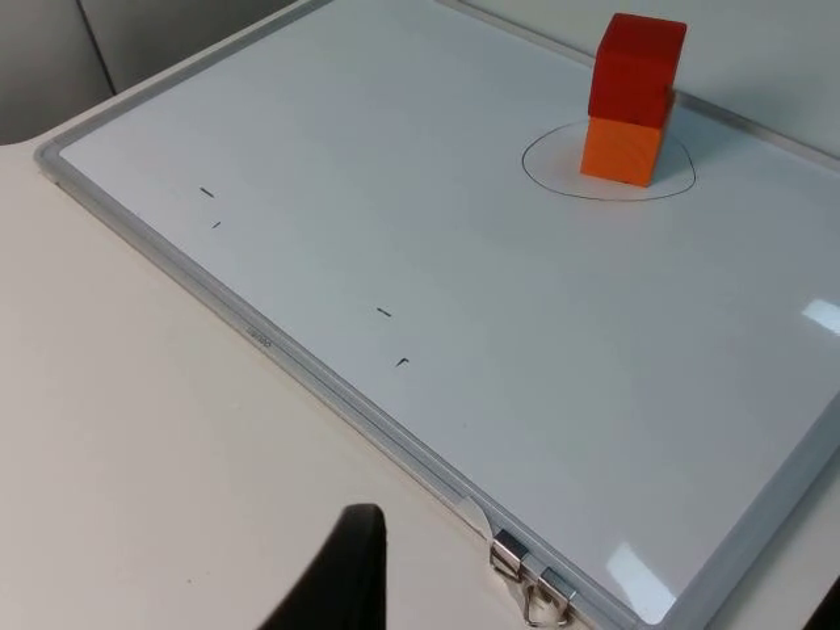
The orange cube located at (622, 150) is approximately 0.050 metres in width.
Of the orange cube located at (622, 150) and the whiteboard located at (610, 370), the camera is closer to the whiteboard.
